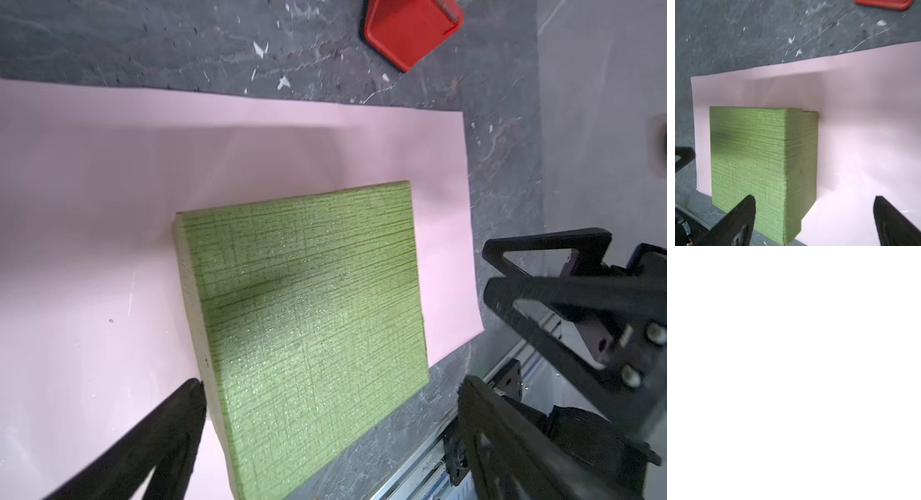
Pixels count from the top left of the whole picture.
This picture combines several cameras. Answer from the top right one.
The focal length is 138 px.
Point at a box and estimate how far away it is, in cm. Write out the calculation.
Pixel: (754, 157)
Edge pixels: (761, 233), (764, 108)
Span in pixels = √((764 − 761)² + (233 − 108)²) = 125 px
True span ≈ 12.7 cm
Distance = focal length × true span / span in pixels = 138 × 12.7 / 125 = 14.0 cm
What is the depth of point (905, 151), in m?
0.153
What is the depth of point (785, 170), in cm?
13.3
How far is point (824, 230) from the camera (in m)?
0.203
